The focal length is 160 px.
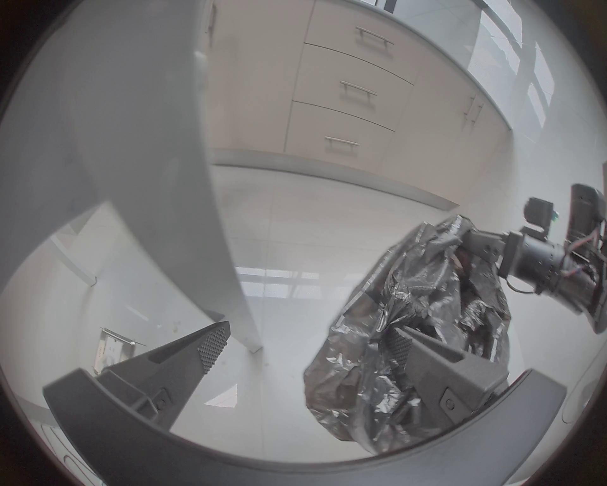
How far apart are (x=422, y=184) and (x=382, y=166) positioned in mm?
307

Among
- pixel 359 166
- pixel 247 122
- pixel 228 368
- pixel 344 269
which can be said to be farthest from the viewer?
pixel 359 166

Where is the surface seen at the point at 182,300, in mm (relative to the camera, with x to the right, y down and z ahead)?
(-280, 132, 314)

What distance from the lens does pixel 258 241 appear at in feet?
1.55

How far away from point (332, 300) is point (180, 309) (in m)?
0.36

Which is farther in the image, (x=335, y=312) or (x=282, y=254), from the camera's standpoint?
(x=282, y=254)

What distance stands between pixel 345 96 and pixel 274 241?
0.60 meters

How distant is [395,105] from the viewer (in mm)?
487

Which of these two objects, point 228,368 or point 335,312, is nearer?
point 228,368

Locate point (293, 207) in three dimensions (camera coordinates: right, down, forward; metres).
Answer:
(-0.037, -0.138, 0.611)

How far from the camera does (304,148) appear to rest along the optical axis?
64.7 cm

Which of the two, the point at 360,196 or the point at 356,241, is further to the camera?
the point at 360,196

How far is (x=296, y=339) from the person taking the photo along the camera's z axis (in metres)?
0.32

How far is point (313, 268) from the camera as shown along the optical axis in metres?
0.45

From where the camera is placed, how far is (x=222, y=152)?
666 millimetres

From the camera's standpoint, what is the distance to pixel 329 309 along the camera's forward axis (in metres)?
0.38

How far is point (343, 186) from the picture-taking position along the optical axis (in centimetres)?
81.4

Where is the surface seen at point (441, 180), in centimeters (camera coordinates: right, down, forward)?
(82.1, -37.8, 75.3)

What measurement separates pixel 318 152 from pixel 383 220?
421 mm

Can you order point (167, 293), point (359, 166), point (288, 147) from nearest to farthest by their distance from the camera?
1. point (167, 293)
2. point (288, 147)
3. point (359, 166)

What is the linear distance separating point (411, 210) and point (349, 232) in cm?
54.4

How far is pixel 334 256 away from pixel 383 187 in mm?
644

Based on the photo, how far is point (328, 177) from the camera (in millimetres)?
827
